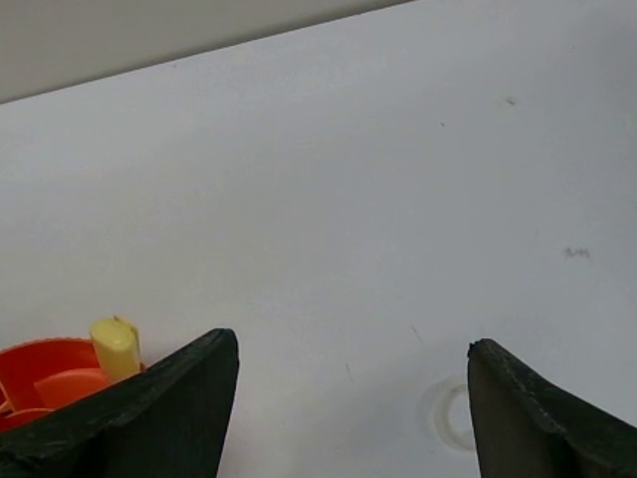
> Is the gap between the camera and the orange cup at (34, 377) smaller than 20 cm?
No
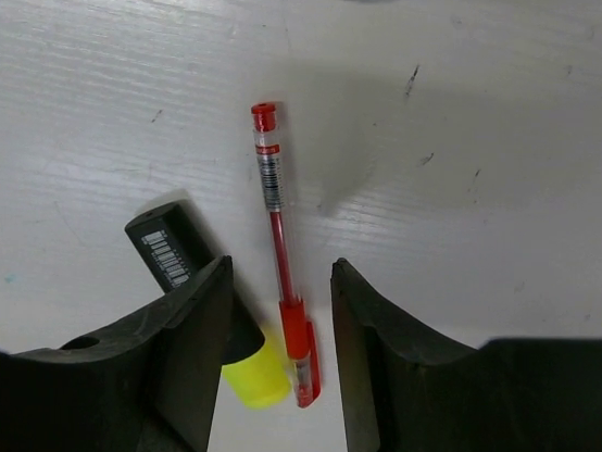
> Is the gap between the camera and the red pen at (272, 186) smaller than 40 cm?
Yes
